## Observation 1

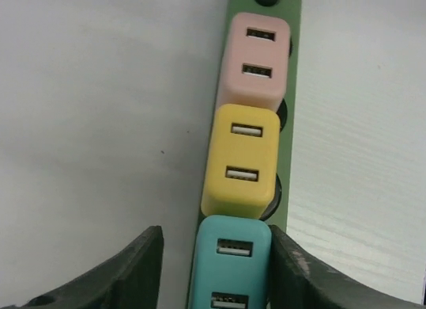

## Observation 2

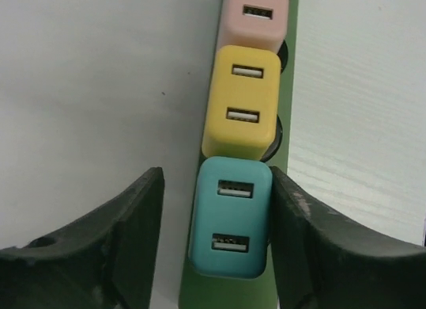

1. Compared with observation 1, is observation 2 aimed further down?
Yes
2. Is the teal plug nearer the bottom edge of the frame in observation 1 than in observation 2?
Yes
